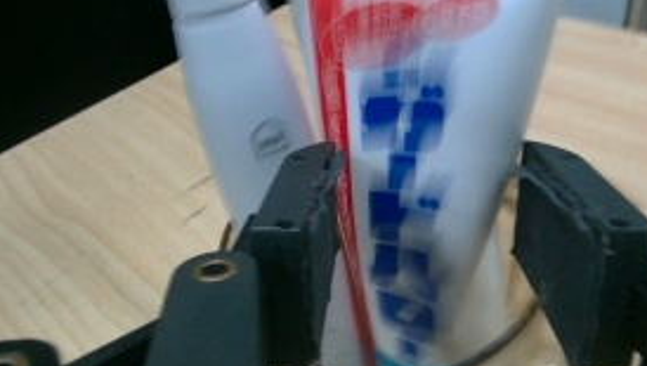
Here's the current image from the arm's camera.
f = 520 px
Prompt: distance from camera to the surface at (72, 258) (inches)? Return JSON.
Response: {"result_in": 11.1}

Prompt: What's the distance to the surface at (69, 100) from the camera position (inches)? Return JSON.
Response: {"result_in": 48.5}

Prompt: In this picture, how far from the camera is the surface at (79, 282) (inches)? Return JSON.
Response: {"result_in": 10.6}

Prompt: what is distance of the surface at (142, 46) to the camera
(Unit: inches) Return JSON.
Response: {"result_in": 52.0}

